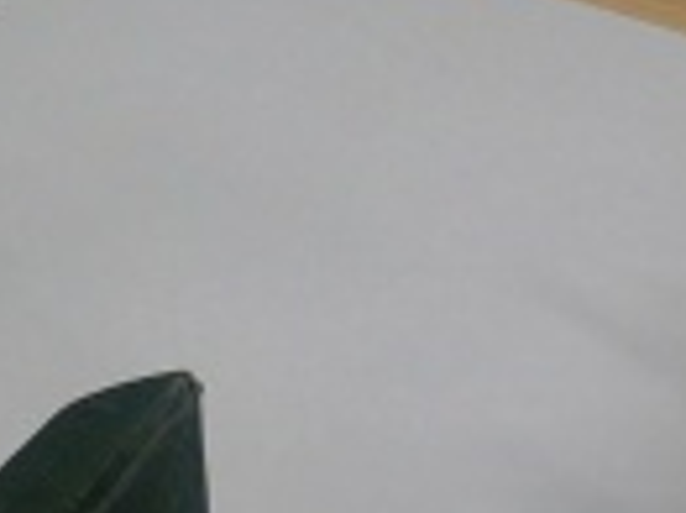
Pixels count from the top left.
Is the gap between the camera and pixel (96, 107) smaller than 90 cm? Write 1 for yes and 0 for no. 1
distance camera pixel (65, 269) 41.1 cm
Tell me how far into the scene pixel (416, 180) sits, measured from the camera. 41.8 cm
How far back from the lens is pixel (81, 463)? 8.3 cm
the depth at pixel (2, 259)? 42.3 cm
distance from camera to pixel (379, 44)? 50.2 cm
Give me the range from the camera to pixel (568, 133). 42.6 cm
